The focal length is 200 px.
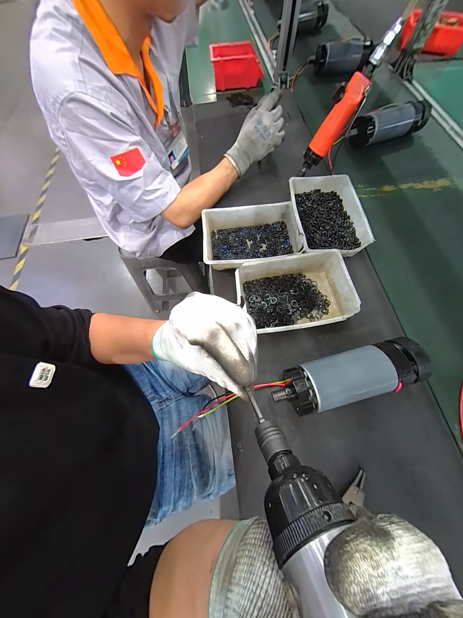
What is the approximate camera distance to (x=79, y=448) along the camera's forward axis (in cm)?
25.0

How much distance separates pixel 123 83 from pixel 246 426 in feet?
2.147

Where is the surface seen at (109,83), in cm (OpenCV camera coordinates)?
(-20.9, -38.5, 34.9)

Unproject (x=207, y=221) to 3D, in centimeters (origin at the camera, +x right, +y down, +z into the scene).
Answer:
(-5.5, -20.4, 47.4)

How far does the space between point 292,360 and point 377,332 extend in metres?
0.169

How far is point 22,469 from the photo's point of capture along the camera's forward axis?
0.185 m

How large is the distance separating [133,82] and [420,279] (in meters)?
0.745

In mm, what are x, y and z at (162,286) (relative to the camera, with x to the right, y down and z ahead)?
(-472, -152, 1387)

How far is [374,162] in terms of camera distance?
23.20 inches

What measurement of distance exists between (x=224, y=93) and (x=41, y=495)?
3.683 feet

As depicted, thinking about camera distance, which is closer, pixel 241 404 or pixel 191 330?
pixel 191 330

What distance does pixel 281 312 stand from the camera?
0.401 metres

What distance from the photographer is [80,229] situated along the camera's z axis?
156.6 cm

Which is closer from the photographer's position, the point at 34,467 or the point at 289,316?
the point at 34,467

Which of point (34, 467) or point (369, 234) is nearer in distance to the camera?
point (34, 467)

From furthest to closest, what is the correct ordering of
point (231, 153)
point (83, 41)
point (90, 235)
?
1. point (90, 235)
2. point (231, 153)
3. point (83, 41)

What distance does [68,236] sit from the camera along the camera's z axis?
153.7cm

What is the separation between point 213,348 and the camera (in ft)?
0.523

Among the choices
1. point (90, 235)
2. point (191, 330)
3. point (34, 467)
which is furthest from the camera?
point (90, 235)

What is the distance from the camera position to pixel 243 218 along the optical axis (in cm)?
47.5

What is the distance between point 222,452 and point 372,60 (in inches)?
30.95

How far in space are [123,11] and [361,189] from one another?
59.5cm

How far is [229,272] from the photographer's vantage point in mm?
456
